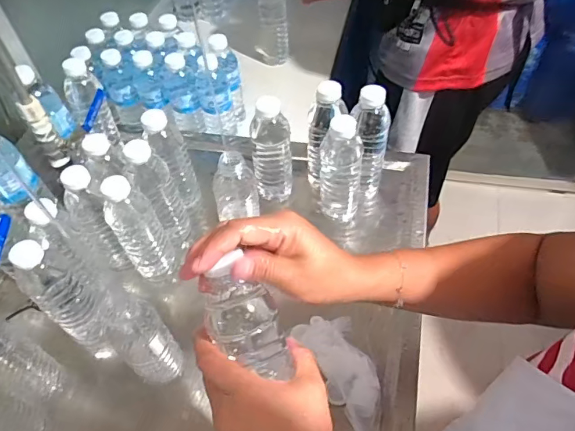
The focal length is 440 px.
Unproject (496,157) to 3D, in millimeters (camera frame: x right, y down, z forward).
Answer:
(958, -254, 2077)

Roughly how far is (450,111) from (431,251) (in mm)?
722

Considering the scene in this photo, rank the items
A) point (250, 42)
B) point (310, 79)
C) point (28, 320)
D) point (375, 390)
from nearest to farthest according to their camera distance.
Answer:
1. point (375, 390)
2. point (28, 320)
3. point (310, 79)
4. point (250, 42)

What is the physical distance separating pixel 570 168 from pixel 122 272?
2.049m

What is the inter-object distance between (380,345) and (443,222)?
131.4 cm

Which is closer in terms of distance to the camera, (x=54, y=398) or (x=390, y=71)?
(x=54, y=398)

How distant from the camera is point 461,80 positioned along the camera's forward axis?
34.13 inches

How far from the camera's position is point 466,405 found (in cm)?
126.1

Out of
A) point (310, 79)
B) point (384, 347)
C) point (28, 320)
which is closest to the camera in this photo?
point (384, 347)

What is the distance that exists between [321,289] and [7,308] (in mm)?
539

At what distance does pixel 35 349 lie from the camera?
1.621 ft

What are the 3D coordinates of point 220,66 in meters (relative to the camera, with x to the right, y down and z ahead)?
(-0.116, -0.251, 0.779)

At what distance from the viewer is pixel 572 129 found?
204.8 centimetres

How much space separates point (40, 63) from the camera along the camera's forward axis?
881 mm

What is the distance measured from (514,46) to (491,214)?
1069 millimetres

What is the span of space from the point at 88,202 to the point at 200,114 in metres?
0.307

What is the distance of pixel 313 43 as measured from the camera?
1066mm

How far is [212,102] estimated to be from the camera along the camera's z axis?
76.1cm

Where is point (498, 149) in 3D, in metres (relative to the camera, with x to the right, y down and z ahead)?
(0.970, -0.294, 2.084)

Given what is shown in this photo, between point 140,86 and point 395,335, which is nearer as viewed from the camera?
point 395,335

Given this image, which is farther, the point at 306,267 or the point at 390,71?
the point at 390,71

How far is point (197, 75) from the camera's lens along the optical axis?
77.0 cm

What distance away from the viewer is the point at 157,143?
0.603 metres
